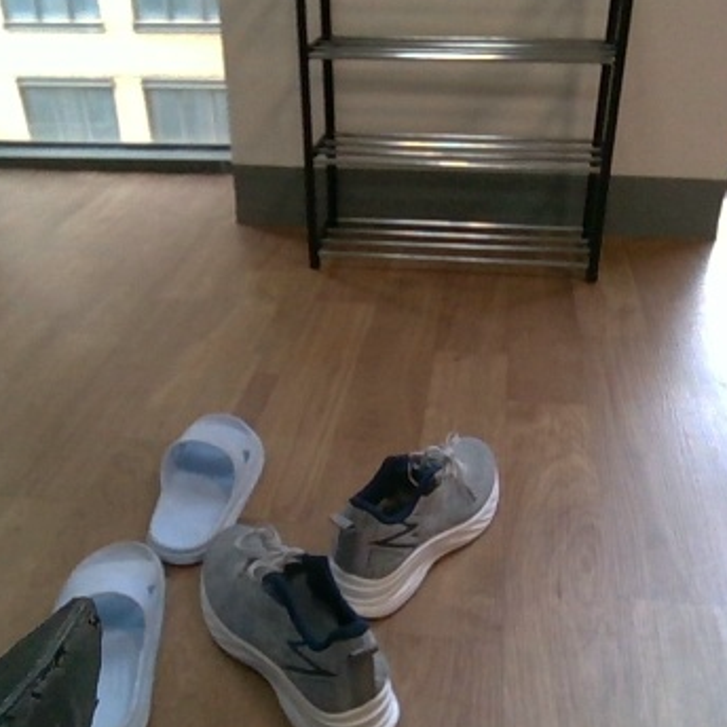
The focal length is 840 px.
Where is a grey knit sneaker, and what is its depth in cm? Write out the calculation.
Position in the image: (275, 609)
Endpoints: (261, 673), (342, 601)
Size in the image = √((342 - 261)² + (673 - 601)²) = 108 px
Actual size ≈ 9.3 cm
Depth = focal length · actual size / size in the image = 840 · 9.3 / 108 = 72.3 cm
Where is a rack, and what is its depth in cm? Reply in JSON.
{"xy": [510, 244], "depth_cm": 162.9}
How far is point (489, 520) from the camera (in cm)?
89.0
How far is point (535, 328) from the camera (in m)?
1.34
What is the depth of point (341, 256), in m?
1.60
